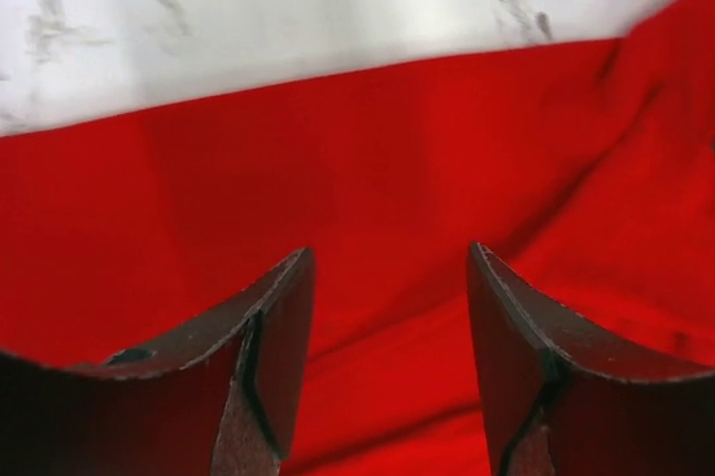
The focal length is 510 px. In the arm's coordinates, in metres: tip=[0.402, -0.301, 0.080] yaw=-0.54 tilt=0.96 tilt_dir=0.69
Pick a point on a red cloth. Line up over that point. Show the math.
Red cloth: pixel (566, 156)
Where the gripper would land: (324, 243)
Error right in the image ≈ 0.123 m
Error up in the image ≈ 0.039 m
Image right, in the arm's axes = (cos(yaw), sin(yaw)) = (cos(-0.54), sin(-0.54)) = (0.858, -0.514)
Image up, in the arm's axes = (-sin(yaw), cos(yaw)) = (0.514, 0.858)
Move = error right × image right + error up × image up = 0.123 × (0.858, -0.514) + 0.039 × (0.514, 0.858) = (0.126, -0.030) m
Target = tip + move = (0.402, -0.301) + (0.126, -0.030) = (0.528, -0.331) m
Distance to move = √(0.126² + (-0.030)²) = 0.130 m
Lined up before moving (within 0.02 m)? 0.130 ≥ 0.02, so no
